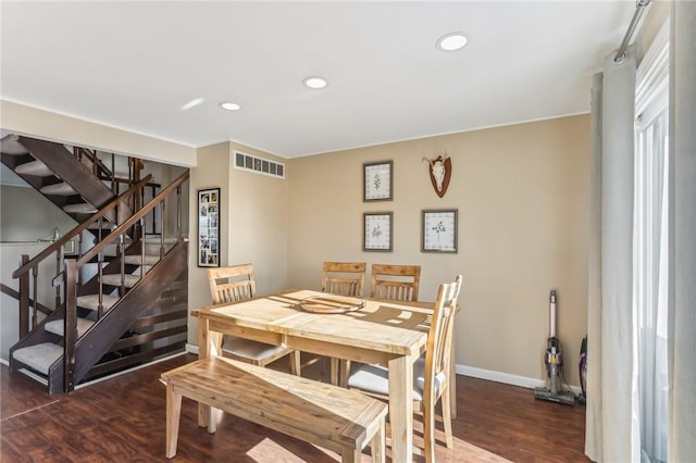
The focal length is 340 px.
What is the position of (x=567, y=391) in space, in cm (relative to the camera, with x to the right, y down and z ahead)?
(183, 134, 281)

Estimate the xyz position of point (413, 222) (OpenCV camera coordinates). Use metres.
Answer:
(0.70, -0.10, 3.58)

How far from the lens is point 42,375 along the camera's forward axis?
3.00 meters

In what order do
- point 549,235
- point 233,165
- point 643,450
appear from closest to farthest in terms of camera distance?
point 643,450, point 549,235, point 233,165

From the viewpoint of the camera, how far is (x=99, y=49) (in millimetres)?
1869

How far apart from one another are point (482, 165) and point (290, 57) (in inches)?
83.1

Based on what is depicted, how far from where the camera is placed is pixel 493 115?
2.93 m

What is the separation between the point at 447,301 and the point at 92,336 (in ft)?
10.4

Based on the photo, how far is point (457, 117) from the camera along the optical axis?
2.98 m

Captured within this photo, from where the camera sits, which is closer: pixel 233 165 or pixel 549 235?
pixel 549 235

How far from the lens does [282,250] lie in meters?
4.36

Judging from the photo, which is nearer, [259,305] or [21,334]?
[259,305]

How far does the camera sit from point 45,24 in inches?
65.2

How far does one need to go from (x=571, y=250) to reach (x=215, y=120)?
3313 mm

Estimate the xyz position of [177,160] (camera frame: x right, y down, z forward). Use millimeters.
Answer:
(-1892, -792, 3738)

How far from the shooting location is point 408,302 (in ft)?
8.72

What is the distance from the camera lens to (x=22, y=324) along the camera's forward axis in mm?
3451

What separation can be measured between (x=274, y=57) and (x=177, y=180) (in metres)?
2.46

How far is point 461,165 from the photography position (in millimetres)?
3338

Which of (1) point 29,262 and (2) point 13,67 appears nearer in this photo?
(2) point 13,67

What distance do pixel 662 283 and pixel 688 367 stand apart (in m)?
1.45

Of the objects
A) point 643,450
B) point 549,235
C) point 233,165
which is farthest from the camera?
point 233,165

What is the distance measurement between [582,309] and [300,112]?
2895mm
